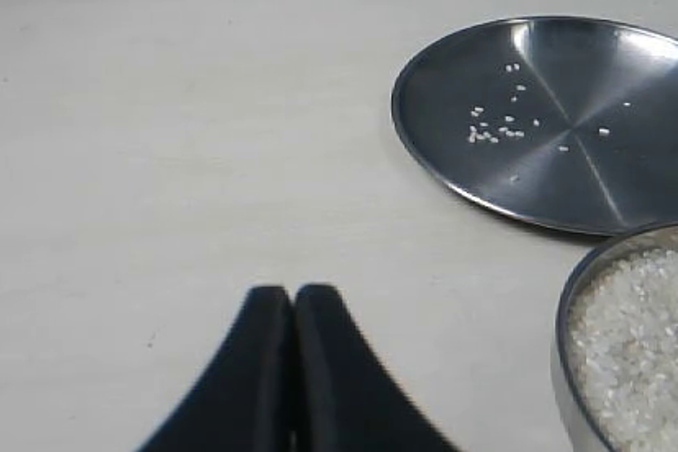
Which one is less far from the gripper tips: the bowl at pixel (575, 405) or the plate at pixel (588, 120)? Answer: The answer is the bowl.
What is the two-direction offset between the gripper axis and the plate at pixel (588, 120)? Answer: The gripper should go 17.1 cm to the right and 8.2 cm down.
